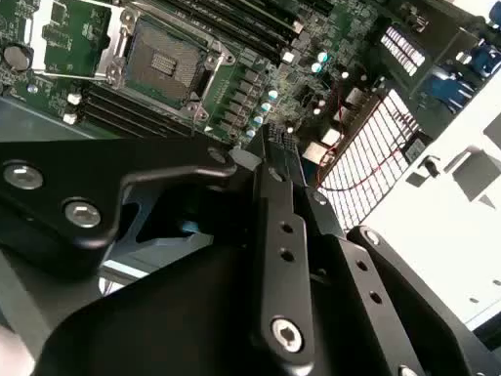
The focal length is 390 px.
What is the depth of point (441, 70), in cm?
21.0
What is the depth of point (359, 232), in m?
0.126
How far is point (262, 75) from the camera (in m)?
0.325
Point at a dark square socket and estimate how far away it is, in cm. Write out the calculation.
Pixel: (165, 61)
Opposite edges: (115, 39), (211, 84)
Size in pixels = √((211 − 115)² + (84 − 39)²) = 106 px
Physical size ≈ 8.3 cm
Depth = focal length × physical size ÷ size in pixels = 390 × 8.3 ÷ 106 = 30.5 cm
